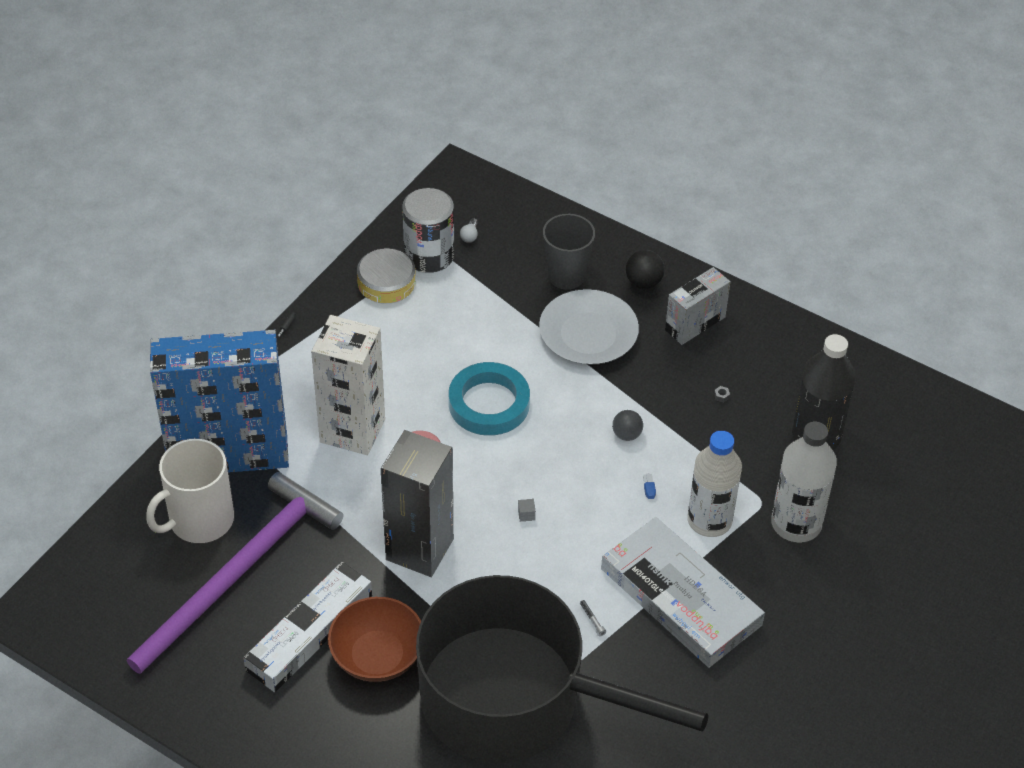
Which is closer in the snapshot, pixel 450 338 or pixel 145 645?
pixel 145 645

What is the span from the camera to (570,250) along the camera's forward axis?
2.833m

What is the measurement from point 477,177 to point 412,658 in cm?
88.3

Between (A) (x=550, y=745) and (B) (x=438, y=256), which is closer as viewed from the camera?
(A) (x=550, y=745)

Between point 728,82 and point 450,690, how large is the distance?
2056mm

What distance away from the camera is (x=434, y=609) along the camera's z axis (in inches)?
95.38

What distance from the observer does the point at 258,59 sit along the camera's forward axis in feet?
13.766

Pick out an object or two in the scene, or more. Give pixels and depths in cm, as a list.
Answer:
- block [526, 510]: 262.5 cm

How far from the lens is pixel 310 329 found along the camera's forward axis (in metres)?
2.853

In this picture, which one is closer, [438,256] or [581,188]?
[438,256]

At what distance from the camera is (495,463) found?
2.701 m

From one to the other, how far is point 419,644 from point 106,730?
962 millimetres

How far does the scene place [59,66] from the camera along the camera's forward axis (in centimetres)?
417.2

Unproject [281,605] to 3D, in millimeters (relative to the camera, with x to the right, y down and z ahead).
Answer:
(-296, 285, 2549)

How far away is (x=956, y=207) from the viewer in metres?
3.944

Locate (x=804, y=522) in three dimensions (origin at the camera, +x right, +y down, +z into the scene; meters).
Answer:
(0.382, 0.181, 2.591)

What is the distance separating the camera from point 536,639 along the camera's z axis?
2516mm

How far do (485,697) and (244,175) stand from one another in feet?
5.853
